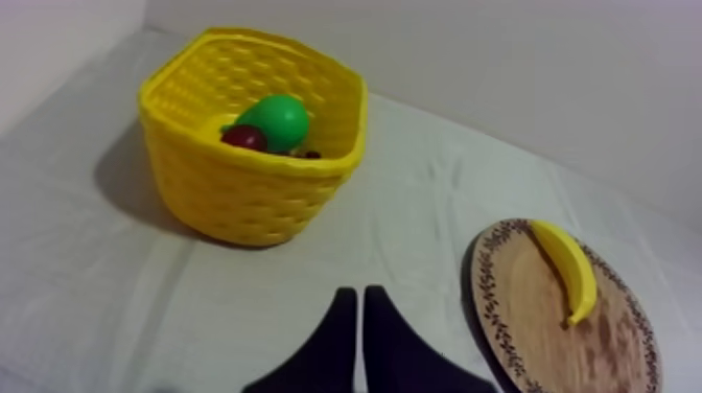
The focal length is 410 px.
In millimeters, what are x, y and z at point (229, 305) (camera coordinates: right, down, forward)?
(-90, 78, 283)

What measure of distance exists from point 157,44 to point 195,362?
1.662ft

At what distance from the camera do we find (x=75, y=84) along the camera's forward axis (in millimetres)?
418

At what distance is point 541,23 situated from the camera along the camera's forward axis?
0.540 m

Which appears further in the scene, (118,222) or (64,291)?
(118,222)

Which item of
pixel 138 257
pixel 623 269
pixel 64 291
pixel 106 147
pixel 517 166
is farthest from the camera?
pixel 517 166

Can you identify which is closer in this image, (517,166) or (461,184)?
(461,184)

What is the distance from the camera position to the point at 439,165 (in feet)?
1.736

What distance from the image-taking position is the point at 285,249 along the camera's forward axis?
0.345 meters

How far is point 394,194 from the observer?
0.451 m

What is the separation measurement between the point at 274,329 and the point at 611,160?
70.3 cm

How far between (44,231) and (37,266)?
0.118 ft

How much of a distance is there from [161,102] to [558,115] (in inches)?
24.15

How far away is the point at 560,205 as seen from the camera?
0.553 metres

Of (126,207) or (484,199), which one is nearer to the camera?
(126,207)

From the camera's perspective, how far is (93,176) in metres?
0.327

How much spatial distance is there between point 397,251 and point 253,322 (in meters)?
0.161

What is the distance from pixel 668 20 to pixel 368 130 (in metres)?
0.579

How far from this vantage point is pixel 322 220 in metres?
0.387

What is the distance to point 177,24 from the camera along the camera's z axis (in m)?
0.574

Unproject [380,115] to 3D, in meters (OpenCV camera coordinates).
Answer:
(0.044, -0.124, 0.584)

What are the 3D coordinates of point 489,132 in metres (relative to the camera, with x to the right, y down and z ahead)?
(0.236, -0.116, 0.655)

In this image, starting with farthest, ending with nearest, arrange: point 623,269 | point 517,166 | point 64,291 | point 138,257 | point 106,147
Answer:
point 517,166 > point 623,269 > point 106,147 > point 138,257 > point 64,291
